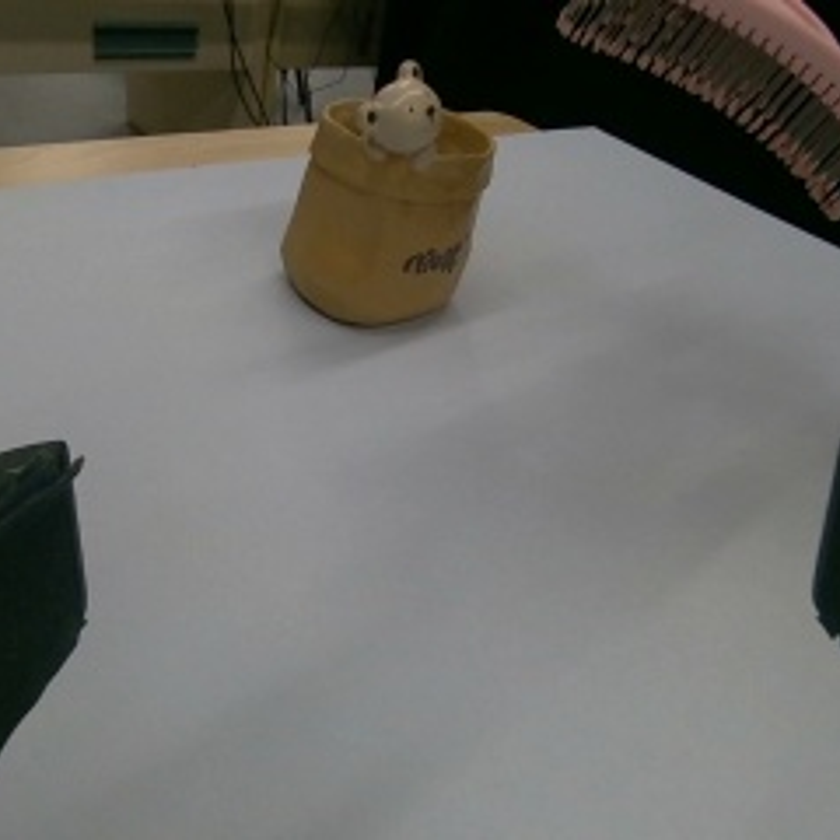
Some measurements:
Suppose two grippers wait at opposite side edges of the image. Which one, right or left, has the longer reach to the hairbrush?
Left
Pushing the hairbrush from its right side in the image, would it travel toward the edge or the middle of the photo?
The middle
